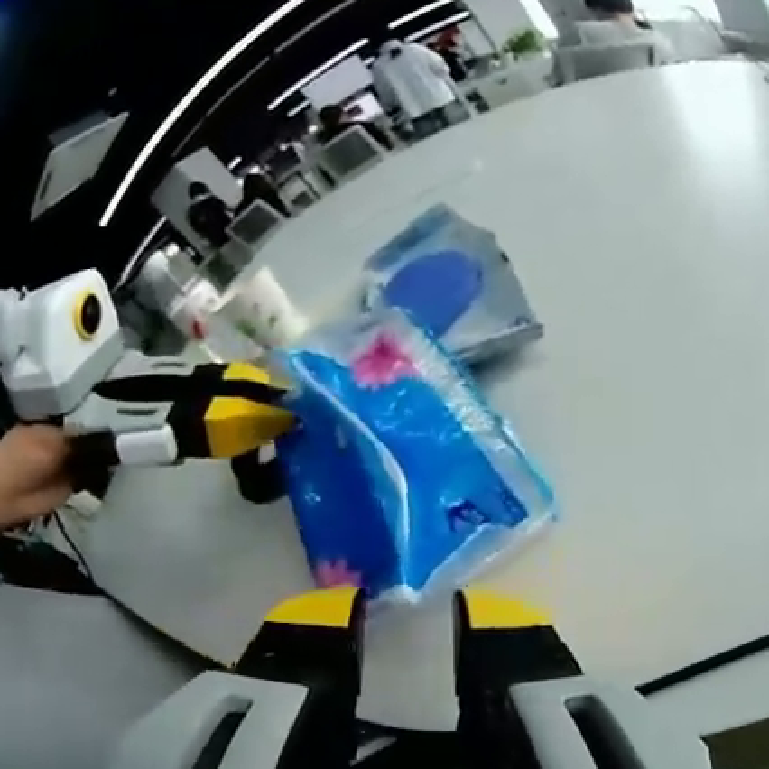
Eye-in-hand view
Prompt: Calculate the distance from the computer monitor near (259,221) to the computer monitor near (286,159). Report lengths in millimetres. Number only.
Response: 1196

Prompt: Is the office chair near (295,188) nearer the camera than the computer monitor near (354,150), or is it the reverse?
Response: computer monitor

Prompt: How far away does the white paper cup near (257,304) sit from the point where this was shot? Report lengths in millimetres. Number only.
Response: 345

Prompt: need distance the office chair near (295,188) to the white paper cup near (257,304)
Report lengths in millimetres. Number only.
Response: 3765

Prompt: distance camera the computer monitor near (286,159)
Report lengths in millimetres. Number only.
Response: 3206

